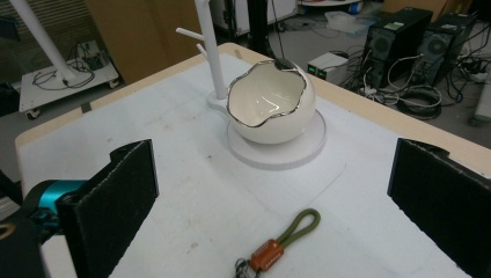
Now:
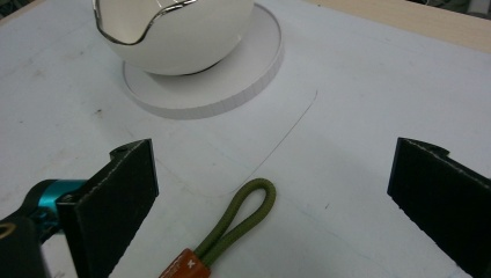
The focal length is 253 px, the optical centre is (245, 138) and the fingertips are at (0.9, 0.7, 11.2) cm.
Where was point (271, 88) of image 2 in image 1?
[318, 159]
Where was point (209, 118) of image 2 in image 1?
[279, 171]
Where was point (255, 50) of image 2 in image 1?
[309, 135]
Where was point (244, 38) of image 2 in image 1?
[303, 127]
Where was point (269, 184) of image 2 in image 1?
[316, 212]
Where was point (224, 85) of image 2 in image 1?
[290, 153]
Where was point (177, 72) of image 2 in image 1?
[267, 143]
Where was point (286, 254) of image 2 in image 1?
[325, 250]
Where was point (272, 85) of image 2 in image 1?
[319, 157]
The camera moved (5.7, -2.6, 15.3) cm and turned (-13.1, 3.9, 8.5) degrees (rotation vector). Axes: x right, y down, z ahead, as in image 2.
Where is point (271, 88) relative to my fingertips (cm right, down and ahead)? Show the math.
Same point in image 1: (318, 159)
Lens distortion: small
Without the rotation = (318, 159) rotated by (13.1, -3.9, -8.5) degrees = (298, 91)
Disparity in x = 298 - 271 = 27 px
Pixels from centre = 298 - 245 = 53 px
Depth = (focal length · move right - pixels from centre · move ahead) / disparity = (253 · 5.7 - 53 · 15.3) / 27 = (1442.1 - 810.9) / 27 = 631.2 / 27 = 23.4 cm
Right of the camera = (x - centre x) · depth / focal length = (271 - 245) · 23.4 / 253 = 2.4 cm
Down from the camera = (y - centre y) · depth / focal length = (88 - 138) · 23.4 / 253 = -4.6 cm
From the fingertips = (right, down, depth) - fingertips = (2.4, -4.6, 23.4) - (0.9, 0.7, 11.2) = (1.5, -5.3, 12.2) cm
Would closing now pinch that exact spot? no
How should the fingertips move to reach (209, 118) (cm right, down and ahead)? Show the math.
Same point in image 1: (279, 171)
Lens distortion: small
Without the rotation = (279, 171) rotated by (13.1, -3.9, -8.5) degrees = (262, 109)
Disparity in x = 262 - 209 = 53 px
Pixels from centre = 262 - 245 = 17 px
Depth = (focal length · move right - pixels from centre · move ahead) / disparity = (253 · 5.7 - 17 · 15.3) / 53 = (1442.1 - 260.1) / 53 = 1182 / 53 = 22.3 cm
Right of the camera = (x - centre x) · depth / focal length = (209 - 245) · 22.3 / 253 = -3.2 cm
Down from the camera = (y - centre y) · depth / focal length = (118 - 138) · 22.3 / 253 = -1.8 cm
From the fingertips = (right, down, depth) - fingertips = (-3.2, -1.8, 22.3) - (0.9, 0.7, 11.2) = (-4.1, -2.5, 11.1) cm
Would closing now pinch that exact spot? no
